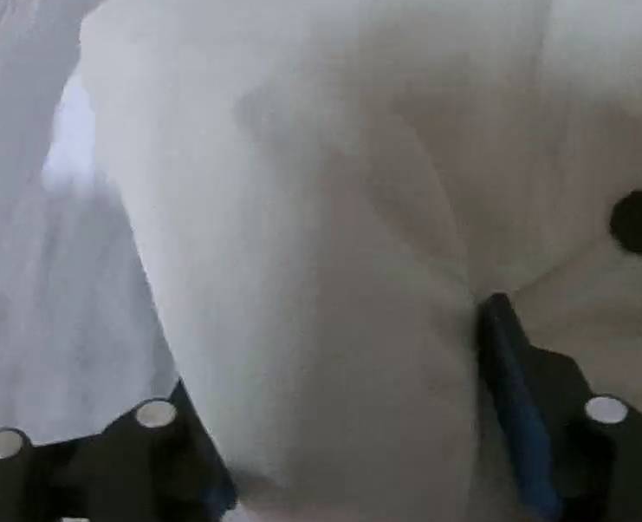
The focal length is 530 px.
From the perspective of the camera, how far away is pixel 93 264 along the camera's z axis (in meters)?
0.184

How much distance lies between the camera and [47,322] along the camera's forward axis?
6.76 inches

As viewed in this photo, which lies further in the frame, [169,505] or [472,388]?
[472,388]

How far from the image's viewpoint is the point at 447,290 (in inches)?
4.47

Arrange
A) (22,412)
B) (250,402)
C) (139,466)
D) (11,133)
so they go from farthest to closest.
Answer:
1. (11,133)
2. (22,412)
3. (250,402)
4. (139,466)

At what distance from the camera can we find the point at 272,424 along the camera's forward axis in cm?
9.2

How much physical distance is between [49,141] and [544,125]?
191mm

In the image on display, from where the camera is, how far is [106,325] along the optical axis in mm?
176

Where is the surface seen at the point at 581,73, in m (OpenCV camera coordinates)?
(0.085, -0.059, 0.150)

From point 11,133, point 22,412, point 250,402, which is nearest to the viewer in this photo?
point 250,402

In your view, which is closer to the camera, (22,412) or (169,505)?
(169,505)

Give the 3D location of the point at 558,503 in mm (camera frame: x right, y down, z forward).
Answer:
(33, 37, 67)

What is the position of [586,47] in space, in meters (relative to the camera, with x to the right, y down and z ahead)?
(0.088, -0.069, 0.151)

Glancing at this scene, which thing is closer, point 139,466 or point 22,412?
point 139,466

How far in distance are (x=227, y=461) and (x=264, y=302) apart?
31 millimetres

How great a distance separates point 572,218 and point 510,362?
7.0 centimetres

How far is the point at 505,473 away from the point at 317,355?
45 mm

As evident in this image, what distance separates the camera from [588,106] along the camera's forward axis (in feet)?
0.489

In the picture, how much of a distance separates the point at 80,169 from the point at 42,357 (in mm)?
77

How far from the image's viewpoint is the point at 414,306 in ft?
0.352

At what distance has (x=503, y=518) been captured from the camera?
0.093 meters

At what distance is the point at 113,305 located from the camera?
179 mm
